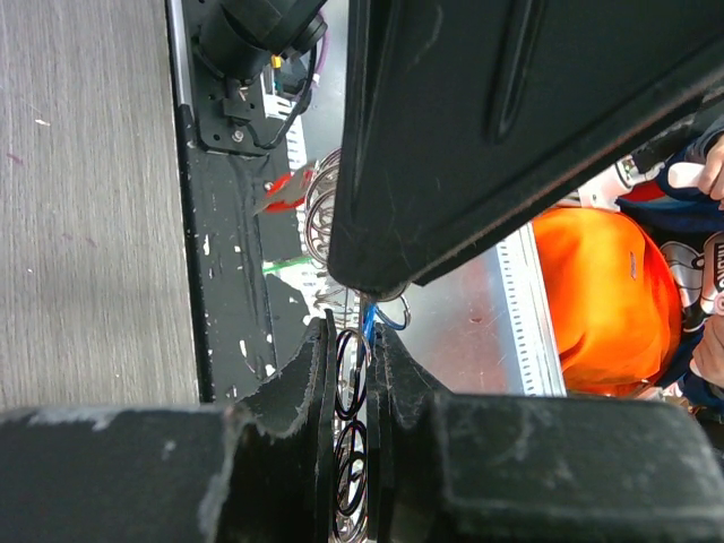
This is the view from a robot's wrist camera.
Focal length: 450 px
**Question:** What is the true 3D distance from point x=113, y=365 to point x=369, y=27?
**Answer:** 33.1 cm

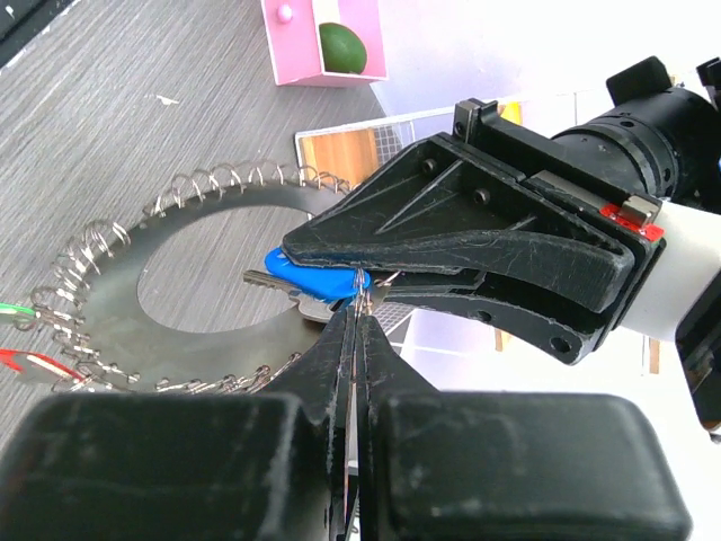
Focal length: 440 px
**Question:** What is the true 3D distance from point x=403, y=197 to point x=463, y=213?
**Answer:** 2.7 cm

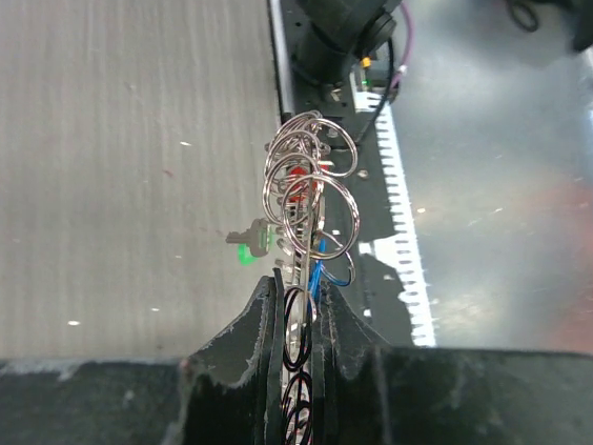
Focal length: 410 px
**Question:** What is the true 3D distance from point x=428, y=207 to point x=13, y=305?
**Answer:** 40.1 cm

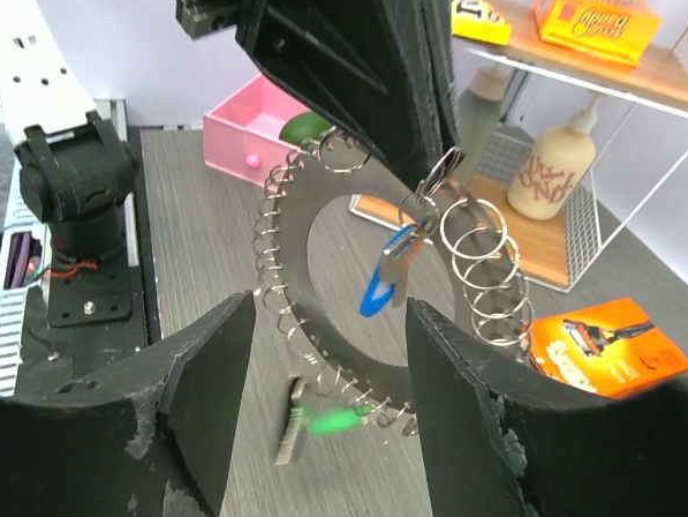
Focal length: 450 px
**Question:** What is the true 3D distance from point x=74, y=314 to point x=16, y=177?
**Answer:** 22.5 cm

